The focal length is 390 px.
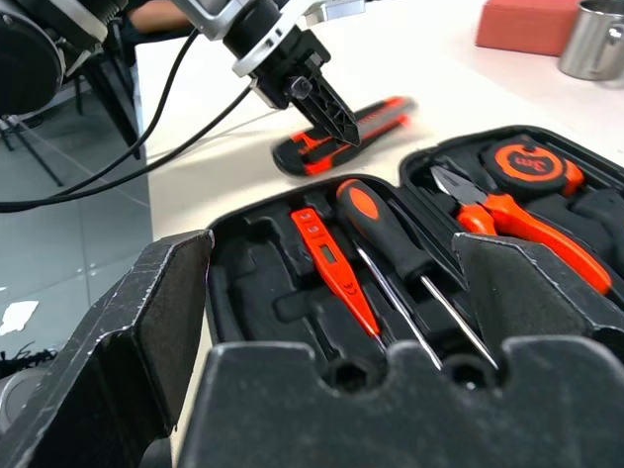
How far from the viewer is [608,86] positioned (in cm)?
40.5

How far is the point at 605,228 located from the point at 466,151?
107 millimetres

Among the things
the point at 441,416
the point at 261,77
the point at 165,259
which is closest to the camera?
the point at 441,416

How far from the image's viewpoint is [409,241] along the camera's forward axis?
0.771 feet

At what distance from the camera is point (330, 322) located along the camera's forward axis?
0.206 metres

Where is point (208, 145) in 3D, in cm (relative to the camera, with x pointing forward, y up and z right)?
(37.7, 8.5, -10.0)

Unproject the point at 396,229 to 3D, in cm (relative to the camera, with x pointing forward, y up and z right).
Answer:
(24.0, 0.3, 5.2)

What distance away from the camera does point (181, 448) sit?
42 mm

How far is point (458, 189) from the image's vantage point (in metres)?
0.271

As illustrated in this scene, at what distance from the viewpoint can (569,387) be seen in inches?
1.81

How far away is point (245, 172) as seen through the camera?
34.0cm

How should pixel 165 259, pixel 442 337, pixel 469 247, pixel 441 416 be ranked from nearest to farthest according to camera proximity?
pixel 441 416 < pixel 165 259 < pixel 469 247 < pixel 442 337

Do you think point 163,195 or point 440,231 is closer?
point 440,231

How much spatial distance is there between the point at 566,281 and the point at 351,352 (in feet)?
0.459

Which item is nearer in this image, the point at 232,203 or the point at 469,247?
the point at 469,247

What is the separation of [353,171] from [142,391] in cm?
28.4

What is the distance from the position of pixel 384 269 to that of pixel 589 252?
0.115 m

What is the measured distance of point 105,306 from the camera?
0.203ft

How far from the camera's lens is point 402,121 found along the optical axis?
14.91 inches

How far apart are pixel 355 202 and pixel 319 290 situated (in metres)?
0.064

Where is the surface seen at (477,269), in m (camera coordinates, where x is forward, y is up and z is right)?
(0.092, -0.008, 0.039)

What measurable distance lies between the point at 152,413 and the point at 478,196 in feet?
0.815

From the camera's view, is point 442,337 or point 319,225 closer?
point 442,337
